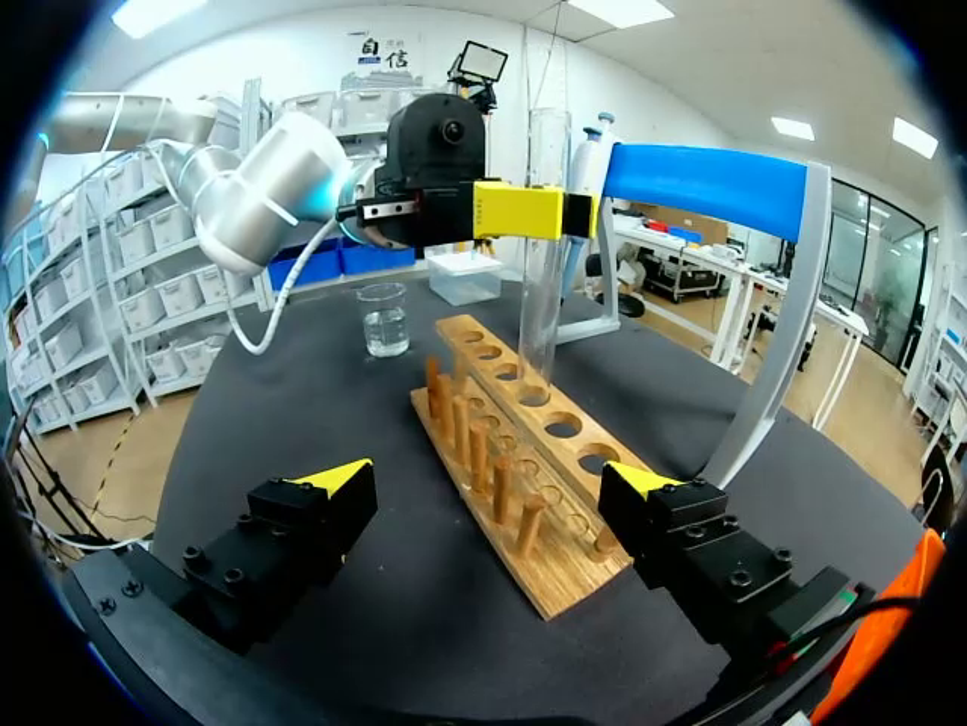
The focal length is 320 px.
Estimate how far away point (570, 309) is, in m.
0.548
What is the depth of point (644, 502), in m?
0.074
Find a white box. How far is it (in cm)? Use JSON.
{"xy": [464, 273], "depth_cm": 53.3}
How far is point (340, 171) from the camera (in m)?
0.260
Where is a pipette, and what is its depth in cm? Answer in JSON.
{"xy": [590, 159], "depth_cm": 27.7}
